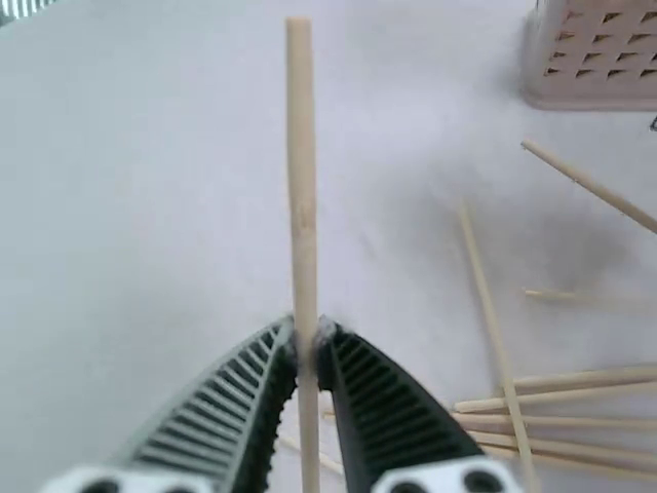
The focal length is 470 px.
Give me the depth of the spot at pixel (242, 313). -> It's roughly 0.284 metres from the lens.
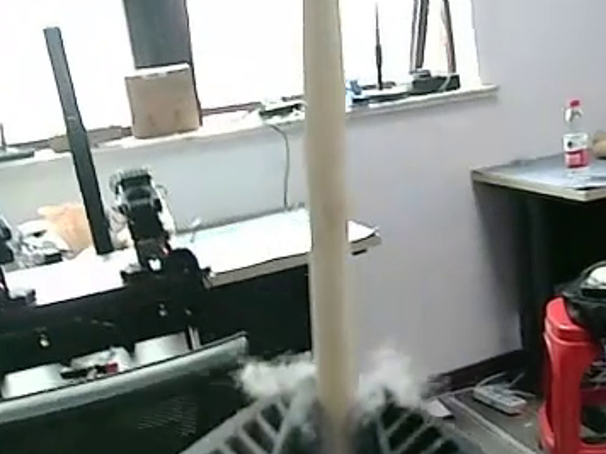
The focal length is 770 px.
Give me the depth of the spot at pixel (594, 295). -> It's roughly 1.737 metres from the lens.
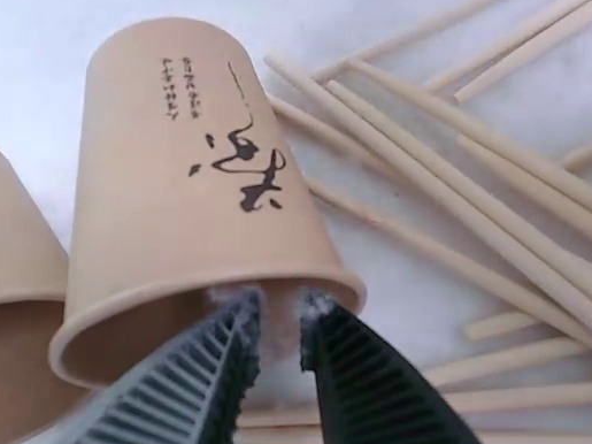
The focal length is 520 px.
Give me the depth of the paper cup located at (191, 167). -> It's roughly 0.105 metres from the lens.
